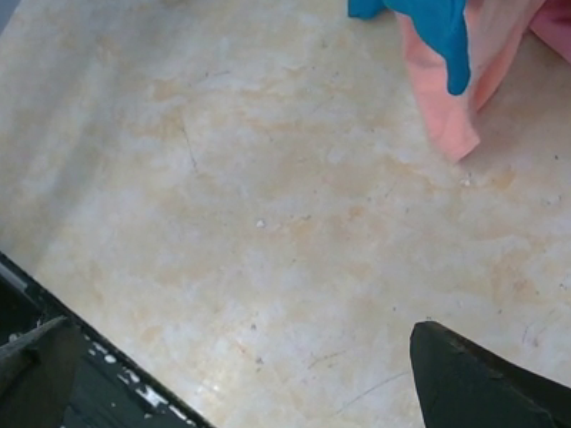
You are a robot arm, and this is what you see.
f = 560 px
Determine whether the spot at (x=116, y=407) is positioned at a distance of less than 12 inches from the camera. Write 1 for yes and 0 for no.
0

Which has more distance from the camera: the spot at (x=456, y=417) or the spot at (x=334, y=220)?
the spot at (x=334, y=220)

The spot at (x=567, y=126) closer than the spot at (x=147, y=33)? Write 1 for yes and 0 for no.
1

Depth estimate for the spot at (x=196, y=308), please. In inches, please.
19.3 inches

